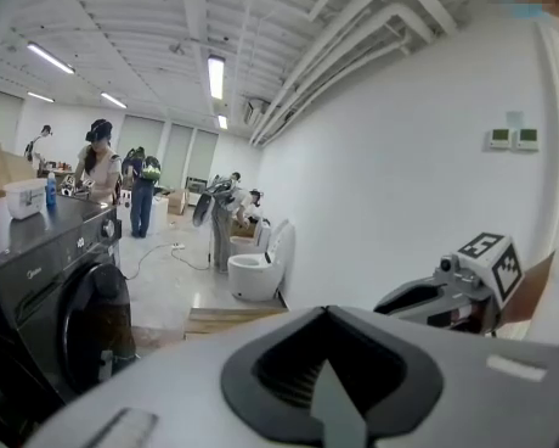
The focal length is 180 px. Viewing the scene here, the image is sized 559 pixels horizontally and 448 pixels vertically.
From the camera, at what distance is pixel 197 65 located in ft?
6.595

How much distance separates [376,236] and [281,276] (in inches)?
62.46

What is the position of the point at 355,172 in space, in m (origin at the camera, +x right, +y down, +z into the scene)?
(0.558, -0.392, 1.253)

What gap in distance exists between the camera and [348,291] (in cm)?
118.5

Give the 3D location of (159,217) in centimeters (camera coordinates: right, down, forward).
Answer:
(-231.8, -11.5, 336.4)

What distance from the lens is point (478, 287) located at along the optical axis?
0.120 metres

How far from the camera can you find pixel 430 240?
657mm

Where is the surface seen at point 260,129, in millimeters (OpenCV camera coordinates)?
(-499, -2179, 4029)

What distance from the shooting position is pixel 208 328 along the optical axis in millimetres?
1422

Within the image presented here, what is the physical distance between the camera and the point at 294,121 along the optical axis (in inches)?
108.86

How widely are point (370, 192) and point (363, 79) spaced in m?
1.085

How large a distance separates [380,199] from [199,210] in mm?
2095

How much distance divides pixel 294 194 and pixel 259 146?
10.140ft

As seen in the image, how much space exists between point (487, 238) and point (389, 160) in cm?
98.5

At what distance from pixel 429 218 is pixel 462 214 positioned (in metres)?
0.161

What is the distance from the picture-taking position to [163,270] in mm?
2285

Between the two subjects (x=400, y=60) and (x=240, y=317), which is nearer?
(x=400, y=60)

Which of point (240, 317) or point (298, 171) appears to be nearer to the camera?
point (240, 317)

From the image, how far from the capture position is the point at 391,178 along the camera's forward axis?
0.920 meters

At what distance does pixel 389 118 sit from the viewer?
0.951m

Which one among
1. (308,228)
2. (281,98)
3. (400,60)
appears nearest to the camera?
(400,60)

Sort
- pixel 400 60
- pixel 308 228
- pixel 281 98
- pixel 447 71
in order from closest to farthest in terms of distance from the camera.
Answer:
pixel 447 71, pixel 400 60, pixel 308 228, pixel 281 98

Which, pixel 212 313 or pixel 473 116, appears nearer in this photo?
pixel 473 116
